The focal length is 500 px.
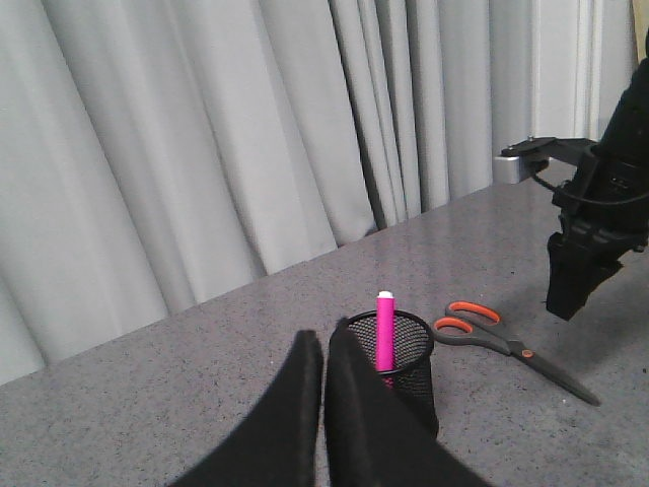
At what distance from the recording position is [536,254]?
70.7cm

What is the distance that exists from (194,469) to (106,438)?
514 mm

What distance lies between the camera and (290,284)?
2.384 ft

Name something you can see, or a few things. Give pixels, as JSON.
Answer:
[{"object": "bin", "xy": [400, 359]}]

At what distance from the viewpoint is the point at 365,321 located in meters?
0.457

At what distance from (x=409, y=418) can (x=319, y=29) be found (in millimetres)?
735

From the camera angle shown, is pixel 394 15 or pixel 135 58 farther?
pixel 394 15

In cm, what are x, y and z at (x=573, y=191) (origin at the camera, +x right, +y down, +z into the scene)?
(19.2, -2.5, 38.9)

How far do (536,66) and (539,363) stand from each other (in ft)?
2.211

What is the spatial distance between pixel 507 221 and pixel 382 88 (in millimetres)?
296

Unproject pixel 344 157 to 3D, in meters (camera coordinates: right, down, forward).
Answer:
(0.032, -0.109, 0.826)

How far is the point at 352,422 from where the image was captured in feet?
0.252

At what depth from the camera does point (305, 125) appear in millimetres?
775

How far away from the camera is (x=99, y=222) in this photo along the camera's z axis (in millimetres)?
602

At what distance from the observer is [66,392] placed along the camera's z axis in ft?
1.885

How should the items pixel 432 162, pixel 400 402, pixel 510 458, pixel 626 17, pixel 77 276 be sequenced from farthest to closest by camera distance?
1. pixel 626 17
2. pixel 432 162
3. pixel 77 276
4. pixel 510 458
5. pixel 400 402

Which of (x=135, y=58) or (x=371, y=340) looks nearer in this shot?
(x=371, y=340)

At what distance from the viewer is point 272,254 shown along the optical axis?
765 millimetres
